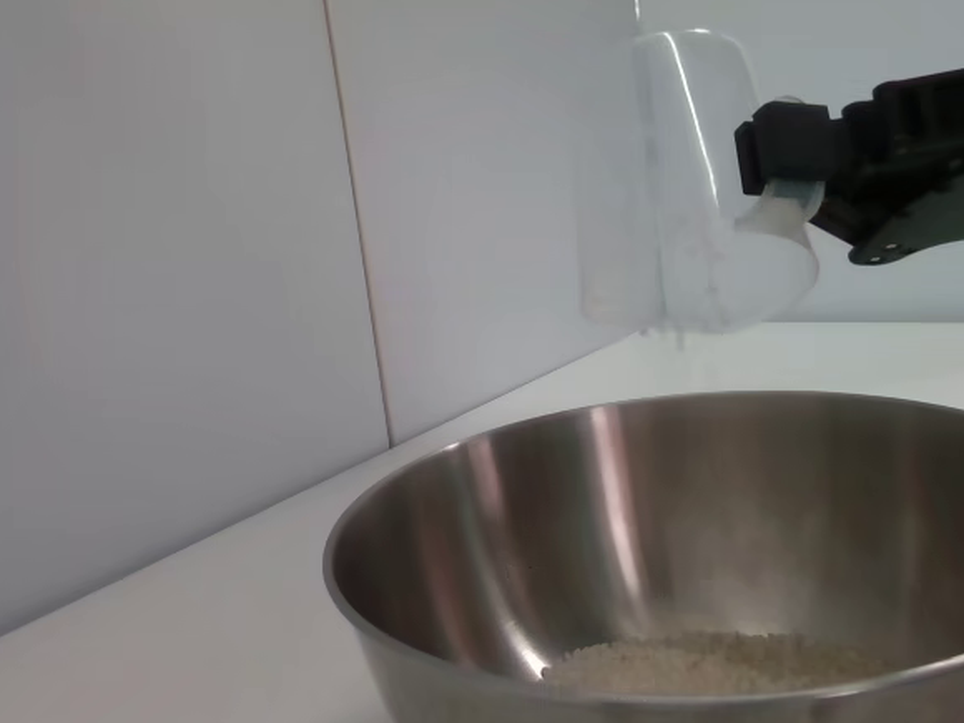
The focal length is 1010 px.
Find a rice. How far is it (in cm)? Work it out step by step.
Pixel: (710, 665)
Edges: (554, 665), (891, 665)
Size in the image = 891 - 554 = 337 px
Real size ≈ 11.6 cm
Distance from the camera = focal length * real size / size in the image = 1010 * 11.6 / 337 = 34.8 cm
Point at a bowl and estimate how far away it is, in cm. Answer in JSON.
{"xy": [629, 506], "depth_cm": 39.5}
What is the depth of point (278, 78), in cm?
61.1
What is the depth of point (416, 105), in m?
0.70
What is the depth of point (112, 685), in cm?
42.5
